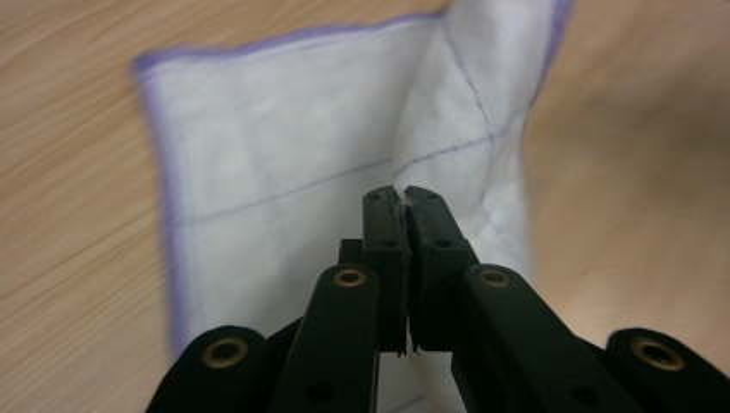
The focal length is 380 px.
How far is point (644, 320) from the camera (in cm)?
15.1
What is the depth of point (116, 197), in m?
0.166
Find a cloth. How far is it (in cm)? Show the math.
Position in the image: (310, 116)
Edge pixels: (165, 202), (519, 142)
Apparent size = sqrt((519 - 165)^2 + (202 - 142)^2) = 359 px
Real size ≈ 16.8 cm
Distance = focal length * real size / apparent size = 380 * 16.8 / 359 = 17.8 cm
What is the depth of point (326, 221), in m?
0.165
